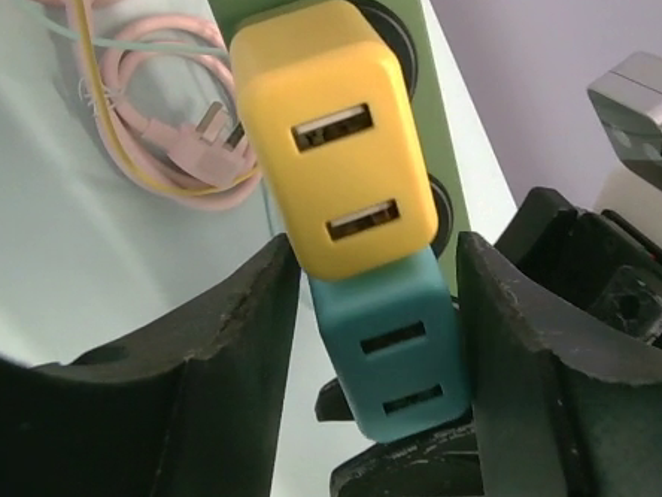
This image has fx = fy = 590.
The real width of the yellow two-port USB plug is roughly 25 millimetres.
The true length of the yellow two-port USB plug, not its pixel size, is 51 millimetres.
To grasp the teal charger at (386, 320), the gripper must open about 24 millimetres.
